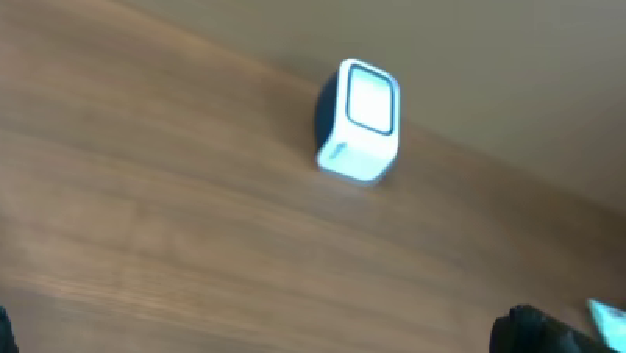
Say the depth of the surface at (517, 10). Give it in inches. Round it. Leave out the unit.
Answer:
25
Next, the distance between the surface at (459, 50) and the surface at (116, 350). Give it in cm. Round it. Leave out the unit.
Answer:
55
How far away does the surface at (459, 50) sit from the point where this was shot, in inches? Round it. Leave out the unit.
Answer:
27
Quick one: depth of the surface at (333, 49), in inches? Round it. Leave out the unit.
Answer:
26
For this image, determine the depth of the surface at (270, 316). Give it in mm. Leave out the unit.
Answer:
458
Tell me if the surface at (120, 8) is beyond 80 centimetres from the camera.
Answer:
No.
